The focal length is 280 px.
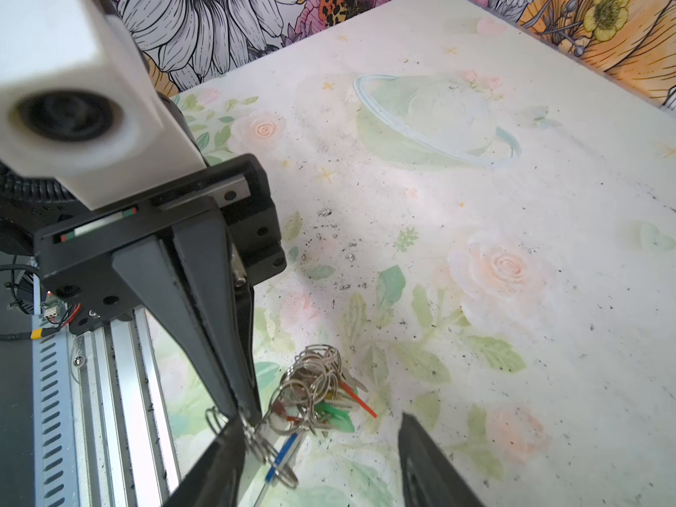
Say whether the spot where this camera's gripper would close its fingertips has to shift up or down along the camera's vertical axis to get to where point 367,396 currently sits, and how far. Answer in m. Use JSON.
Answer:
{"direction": "down", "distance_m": 0.072}

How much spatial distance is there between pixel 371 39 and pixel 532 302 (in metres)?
0.50

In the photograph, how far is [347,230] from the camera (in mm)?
354

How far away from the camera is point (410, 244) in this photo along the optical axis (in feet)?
1.12

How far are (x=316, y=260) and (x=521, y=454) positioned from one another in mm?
253

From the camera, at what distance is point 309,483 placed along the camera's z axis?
0.23 meters

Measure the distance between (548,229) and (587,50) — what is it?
0.36 meters

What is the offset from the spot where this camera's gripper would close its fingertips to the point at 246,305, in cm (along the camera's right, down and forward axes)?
(-4.4, -2.8, 6.2)

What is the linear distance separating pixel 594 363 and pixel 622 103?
36.4cm

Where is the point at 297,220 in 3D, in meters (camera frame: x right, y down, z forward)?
(-0.054, -0.038, 0.366)

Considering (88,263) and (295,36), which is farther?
(295,36)

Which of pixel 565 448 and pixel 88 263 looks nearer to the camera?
pixel 88 263

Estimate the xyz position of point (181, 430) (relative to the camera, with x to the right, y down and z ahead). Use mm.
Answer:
(-152, 160, 258)

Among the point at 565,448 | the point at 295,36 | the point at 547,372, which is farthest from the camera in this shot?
the point at 295,36

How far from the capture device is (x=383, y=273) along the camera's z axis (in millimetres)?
325

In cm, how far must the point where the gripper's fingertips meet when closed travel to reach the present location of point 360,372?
19.5

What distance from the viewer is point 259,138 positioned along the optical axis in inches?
17.46

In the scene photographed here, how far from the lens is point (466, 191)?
14.69 inches

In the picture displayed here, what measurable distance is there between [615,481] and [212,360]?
0.33 meters

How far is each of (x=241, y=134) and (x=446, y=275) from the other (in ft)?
1.19

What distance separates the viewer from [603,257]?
322mm

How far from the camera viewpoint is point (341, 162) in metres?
0.41

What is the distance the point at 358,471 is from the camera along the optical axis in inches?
9.38

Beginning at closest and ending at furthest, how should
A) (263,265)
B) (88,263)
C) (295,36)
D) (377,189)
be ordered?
(88,263) → (263,265) → (377,189) → (295,36)

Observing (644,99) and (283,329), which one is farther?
(644,99)

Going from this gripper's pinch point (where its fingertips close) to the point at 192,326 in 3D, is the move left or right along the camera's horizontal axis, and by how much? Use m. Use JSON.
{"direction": "left", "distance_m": 0.049}

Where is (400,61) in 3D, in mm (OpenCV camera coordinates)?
(105, -308, 512)
